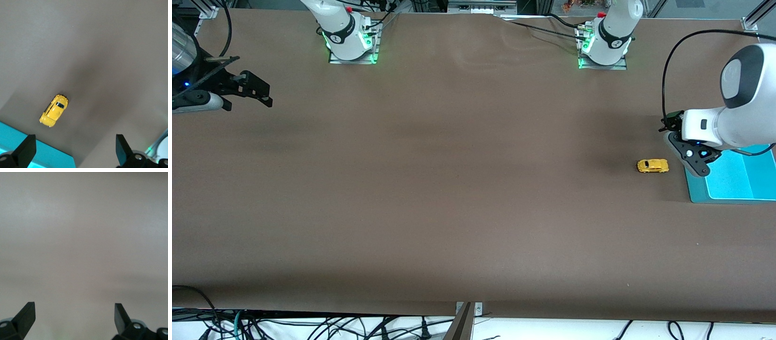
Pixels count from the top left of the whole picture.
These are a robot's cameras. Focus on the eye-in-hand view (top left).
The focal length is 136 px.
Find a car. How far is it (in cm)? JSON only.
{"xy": [54, 110], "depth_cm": 38.8}
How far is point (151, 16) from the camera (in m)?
0.40
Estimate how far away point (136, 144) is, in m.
0.54
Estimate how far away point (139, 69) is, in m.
0.44
